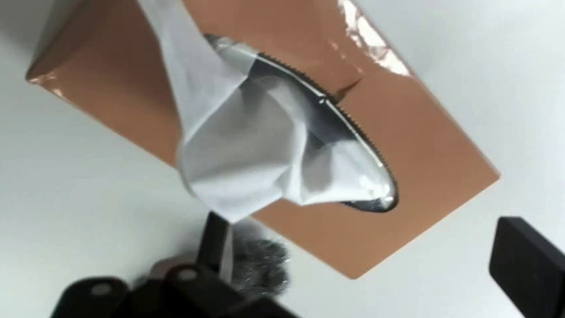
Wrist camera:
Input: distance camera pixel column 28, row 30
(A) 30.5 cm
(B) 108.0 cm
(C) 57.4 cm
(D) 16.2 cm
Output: (A) 30.5 cm
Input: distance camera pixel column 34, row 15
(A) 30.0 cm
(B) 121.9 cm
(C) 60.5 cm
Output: (A) 30.0 cm
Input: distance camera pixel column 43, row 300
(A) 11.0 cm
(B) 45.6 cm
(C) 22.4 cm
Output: (B) 45.6 cm
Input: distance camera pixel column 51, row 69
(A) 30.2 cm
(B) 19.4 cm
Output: (B) 19.4 cm
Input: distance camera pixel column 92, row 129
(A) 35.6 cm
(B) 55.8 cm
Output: (A) 35.6 cm
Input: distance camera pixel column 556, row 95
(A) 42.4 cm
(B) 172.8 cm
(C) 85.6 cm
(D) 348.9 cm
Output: (A) 42.4 cm
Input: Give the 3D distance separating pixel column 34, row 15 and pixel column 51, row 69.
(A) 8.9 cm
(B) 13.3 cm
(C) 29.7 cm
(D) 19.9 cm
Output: (B) 13.3 cm
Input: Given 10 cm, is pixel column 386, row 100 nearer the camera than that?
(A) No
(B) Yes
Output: (A) No
